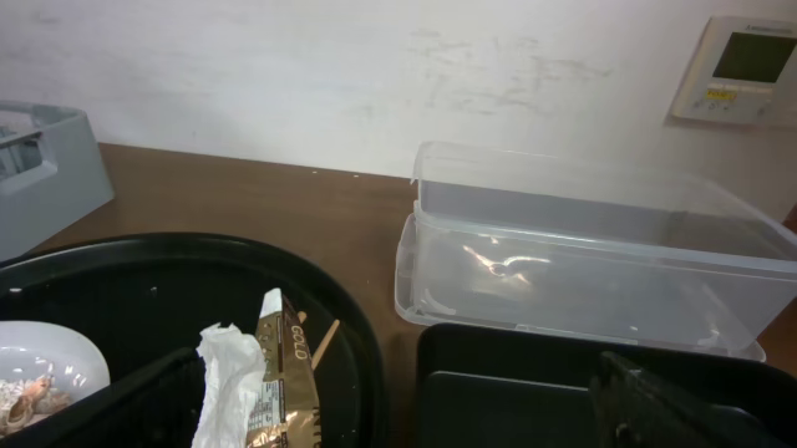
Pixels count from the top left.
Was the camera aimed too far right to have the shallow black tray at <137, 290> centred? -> yes
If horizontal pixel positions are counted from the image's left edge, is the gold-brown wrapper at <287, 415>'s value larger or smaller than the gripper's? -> smaller
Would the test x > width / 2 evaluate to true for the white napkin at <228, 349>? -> no
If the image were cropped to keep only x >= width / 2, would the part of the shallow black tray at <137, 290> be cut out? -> yes
